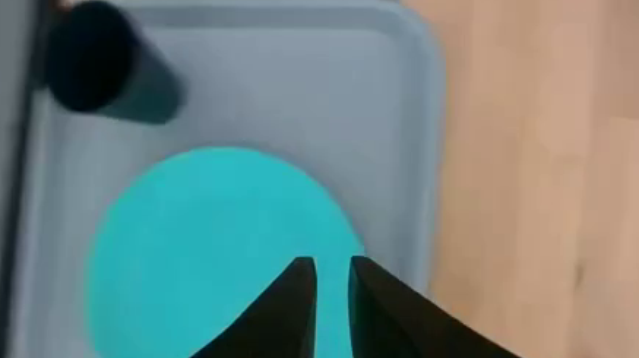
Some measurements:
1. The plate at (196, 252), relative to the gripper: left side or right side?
Left.
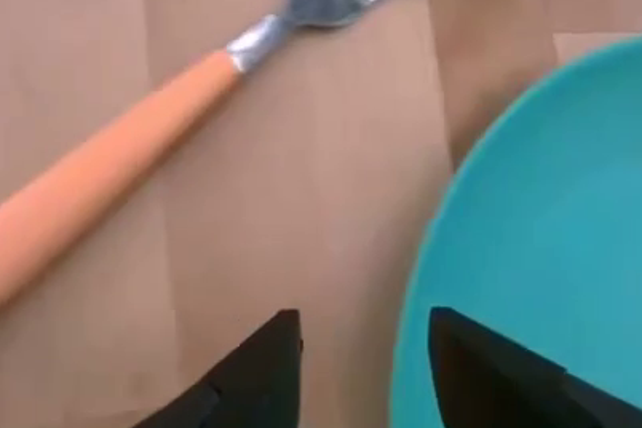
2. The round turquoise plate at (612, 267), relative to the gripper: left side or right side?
Right.
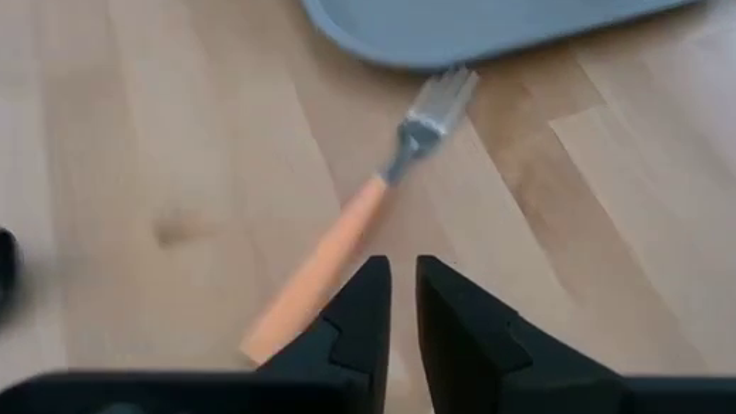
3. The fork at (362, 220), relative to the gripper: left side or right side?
Left.
